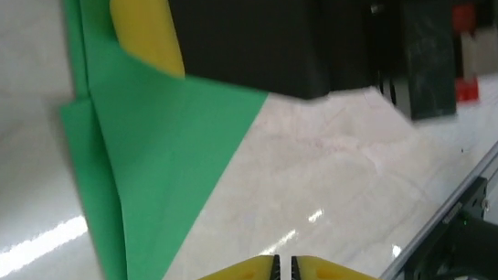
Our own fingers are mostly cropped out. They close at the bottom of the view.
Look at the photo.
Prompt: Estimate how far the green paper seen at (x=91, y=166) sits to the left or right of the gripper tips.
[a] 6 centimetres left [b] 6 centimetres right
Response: a

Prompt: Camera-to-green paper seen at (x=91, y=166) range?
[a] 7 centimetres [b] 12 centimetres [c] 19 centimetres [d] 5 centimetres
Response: b

